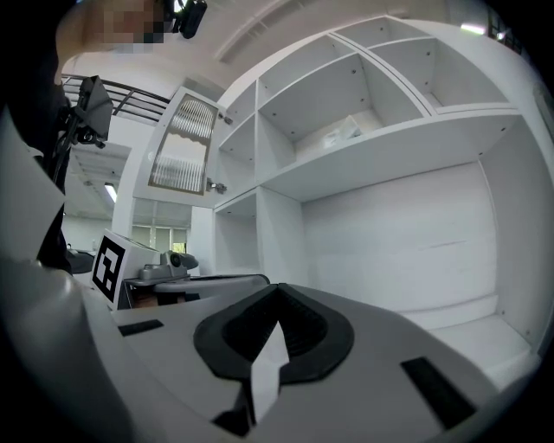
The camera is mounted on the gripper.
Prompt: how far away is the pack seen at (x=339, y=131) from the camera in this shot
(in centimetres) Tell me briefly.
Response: Looking through the camera, the pack seen at (x=339, y=131) is about 23.6 centimetres away.

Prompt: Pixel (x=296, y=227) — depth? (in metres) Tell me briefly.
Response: Relative to the camera, pixel (x=296, y=227) sits at a depth of 0.459 metres.

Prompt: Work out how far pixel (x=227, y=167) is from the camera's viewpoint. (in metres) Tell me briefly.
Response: Pixel (x=227, y=167) sits 0.595 metres from the camera.

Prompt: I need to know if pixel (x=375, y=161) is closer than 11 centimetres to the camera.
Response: No

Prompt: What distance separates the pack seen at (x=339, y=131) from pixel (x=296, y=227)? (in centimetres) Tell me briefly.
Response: Pixel (x=296, y=227) lies at a distance from the pack seen at (x=339, y=131) of about 31.8 centimetres.

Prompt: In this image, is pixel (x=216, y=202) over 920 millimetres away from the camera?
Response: No

